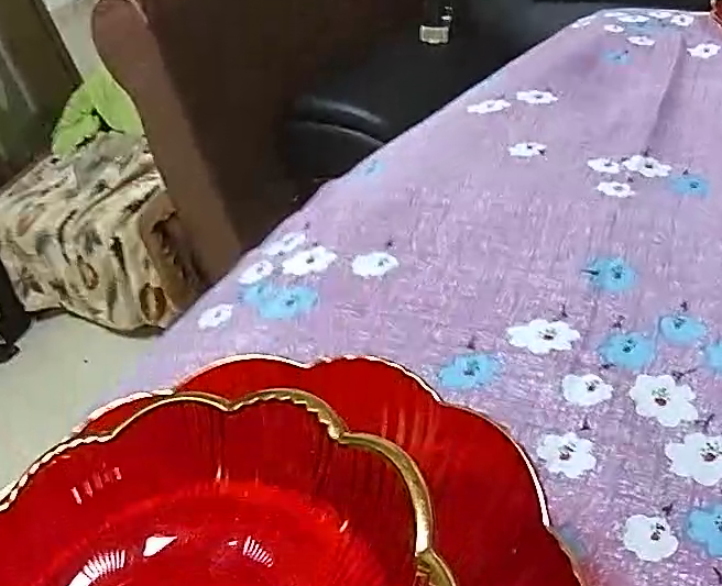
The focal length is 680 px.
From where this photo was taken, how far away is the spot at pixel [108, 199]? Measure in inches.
68.8
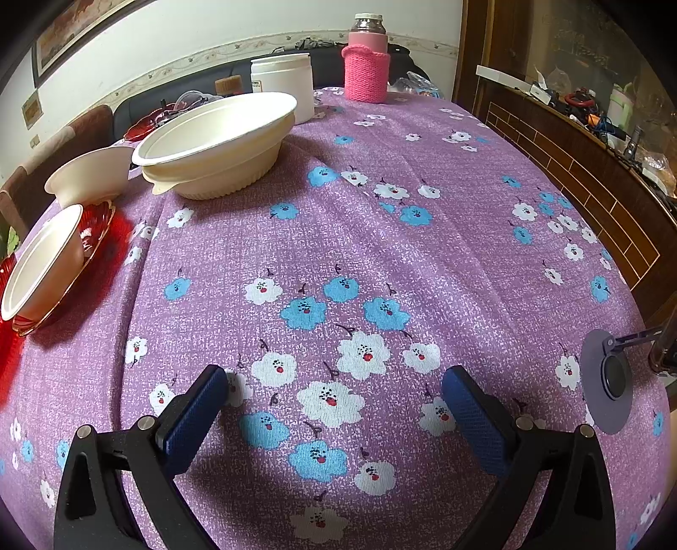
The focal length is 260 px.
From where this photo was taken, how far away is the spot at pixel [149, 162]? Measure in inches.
5.3
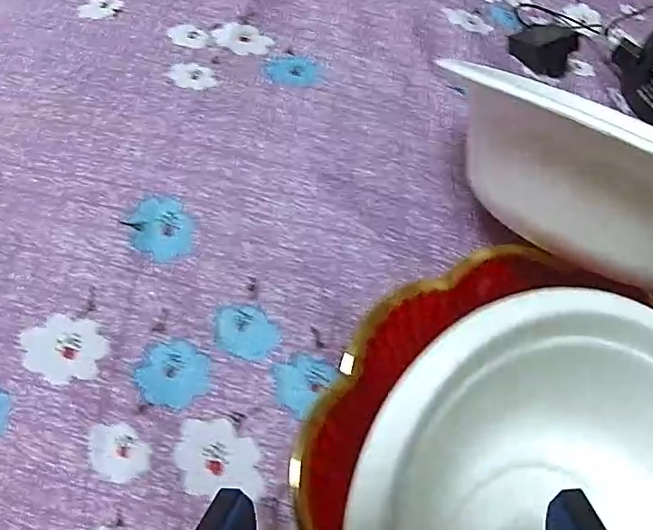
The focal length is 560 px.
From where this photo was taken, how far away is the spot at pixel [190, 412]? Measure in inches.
5.8
